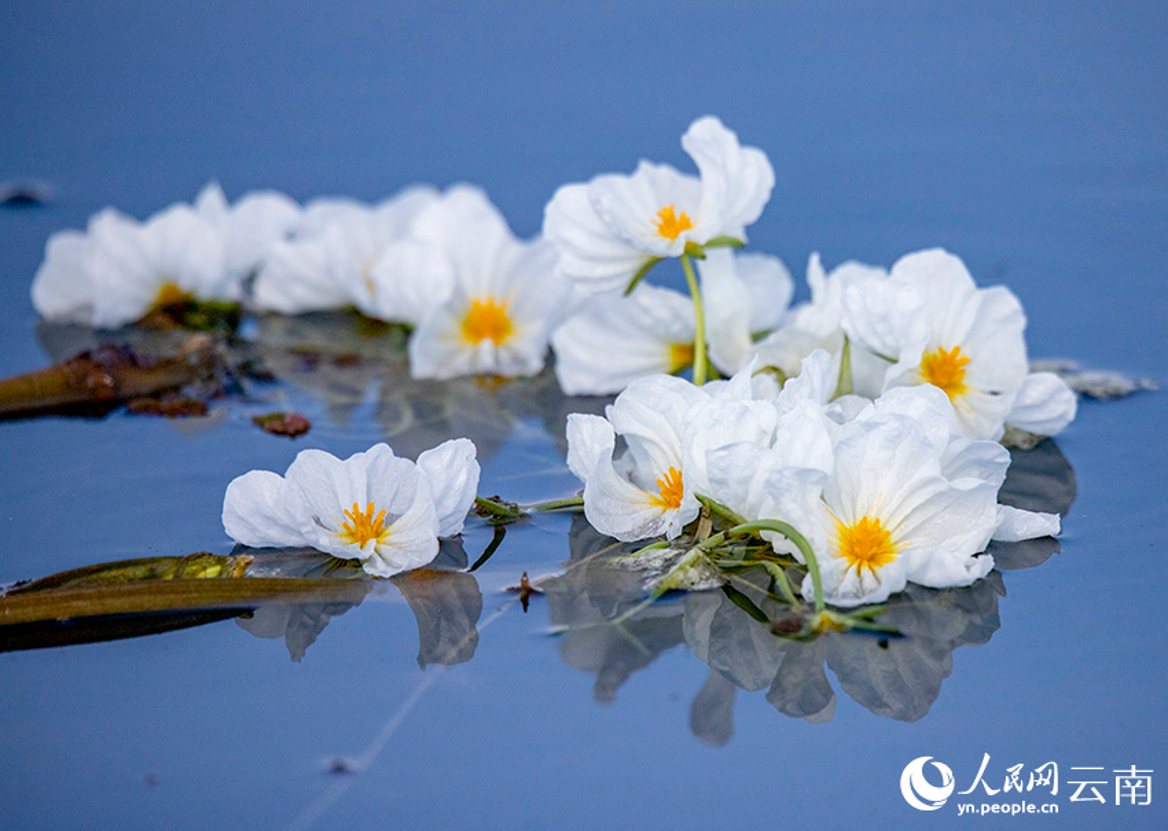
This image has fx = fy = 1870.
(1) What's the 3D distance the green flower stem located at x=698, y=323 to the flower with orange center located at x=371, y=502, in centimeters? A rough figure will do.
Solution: 10
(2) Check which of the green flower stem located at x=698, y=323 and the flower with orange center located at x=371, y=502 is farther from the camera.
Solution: green flower stem
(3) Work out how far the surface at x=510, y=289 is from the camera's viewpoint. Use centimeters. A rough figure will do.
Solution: 48
